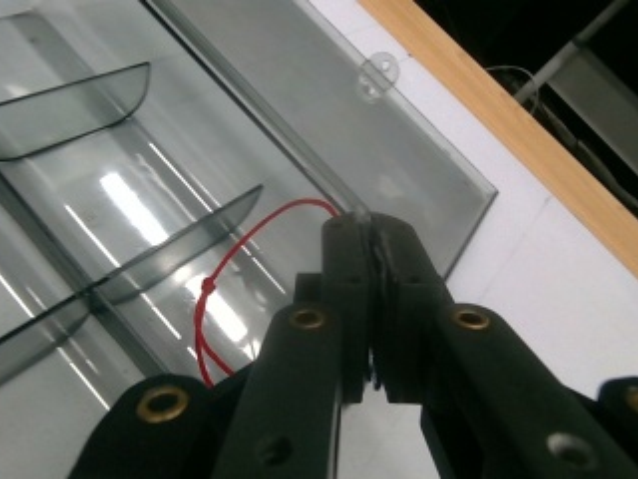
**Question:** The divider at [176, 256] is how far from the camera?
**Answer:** Around 5.2 inches.

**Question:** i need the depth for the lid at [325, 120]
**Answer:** Around 8.2 inches.

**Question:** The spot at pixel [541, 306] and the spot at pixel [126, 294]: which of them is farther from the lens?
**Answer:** The spot at pixel [541, 306].

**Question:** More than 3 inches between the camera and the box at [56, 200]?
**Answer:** Yes.

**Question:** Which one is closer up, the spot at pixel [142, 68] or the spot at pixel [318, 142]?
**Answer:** The spot at pixel [142, 68].

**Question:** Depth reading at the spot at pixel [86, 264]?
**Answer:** Around 5.2 inches.

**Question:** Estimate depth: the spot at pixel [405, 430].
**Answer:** Around 5.8 inches.

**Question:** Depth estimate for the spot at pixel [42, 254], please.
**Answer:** Around 5.1 inches.

